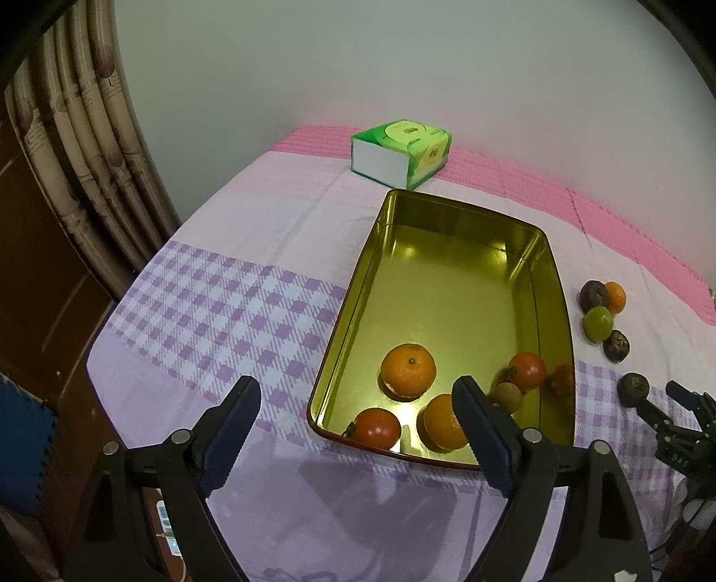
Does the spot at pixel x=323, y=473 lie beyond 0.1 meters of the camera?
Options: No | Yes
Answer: Yes
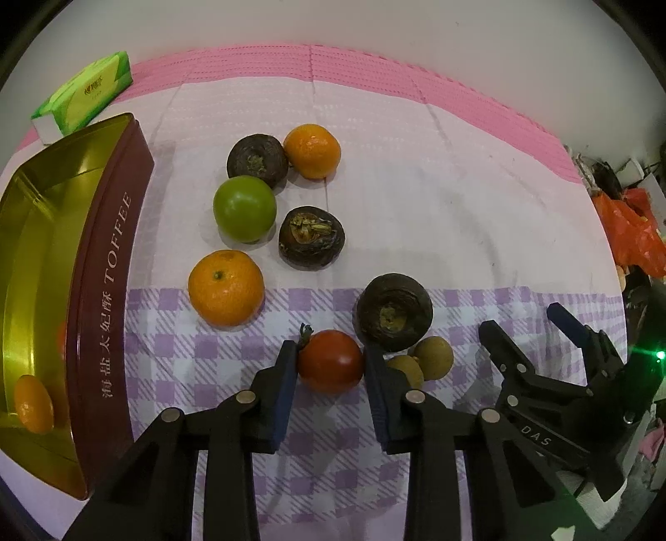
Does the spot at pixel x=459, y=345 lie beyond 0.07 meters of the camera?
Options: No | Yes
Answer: Yes
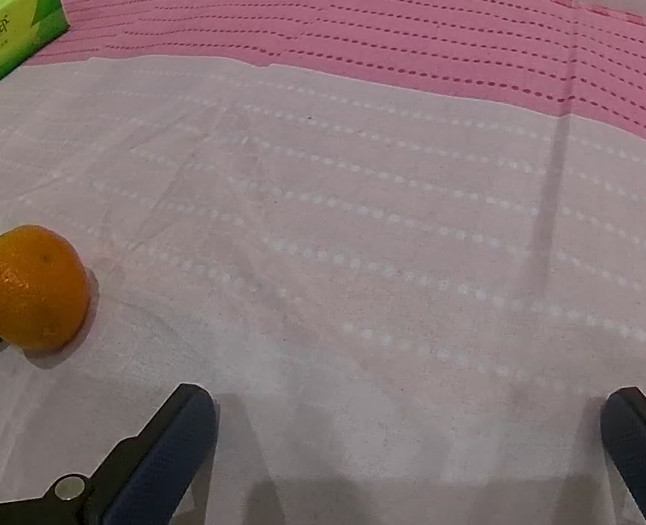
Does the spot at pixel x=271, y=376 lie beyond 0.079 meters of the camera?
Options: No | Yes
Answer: Yes
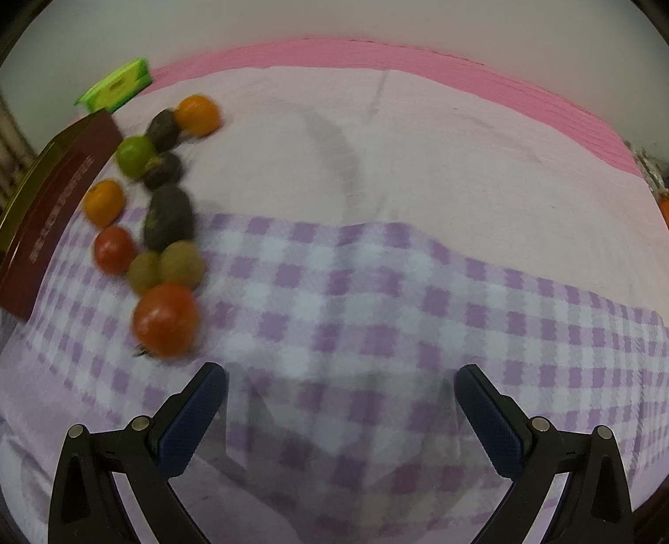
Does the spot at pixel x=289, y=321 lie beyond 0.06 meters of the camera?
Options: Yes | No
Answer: Yes
